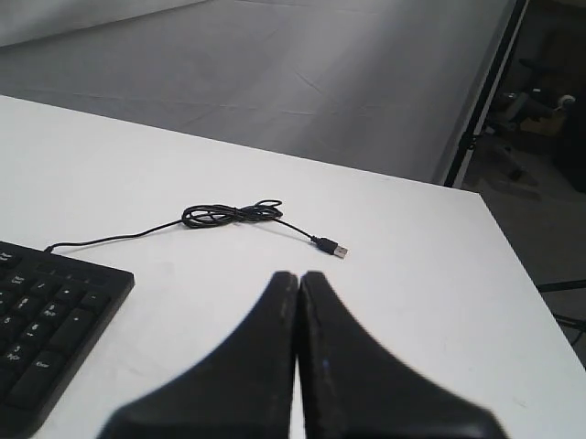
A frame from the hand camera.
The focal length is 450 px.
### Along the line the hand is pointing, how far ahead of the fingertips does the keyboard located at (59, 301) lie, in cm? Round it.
Counting only the direction the gripper points, the keyboard located at (59, 301) is ahead of the jaw tips by 19 centimetres.

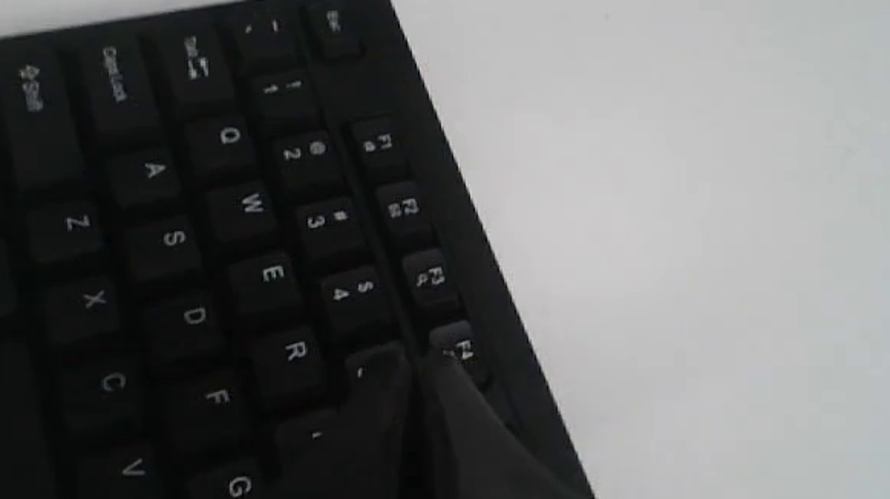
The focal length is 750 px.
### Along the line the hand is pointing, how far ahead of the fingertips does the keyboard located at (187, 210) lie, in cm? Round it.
Counting only the direction the gripper points, the keyboard located at (187, 210) is ahead of the jaw tips by 7 centimetres.

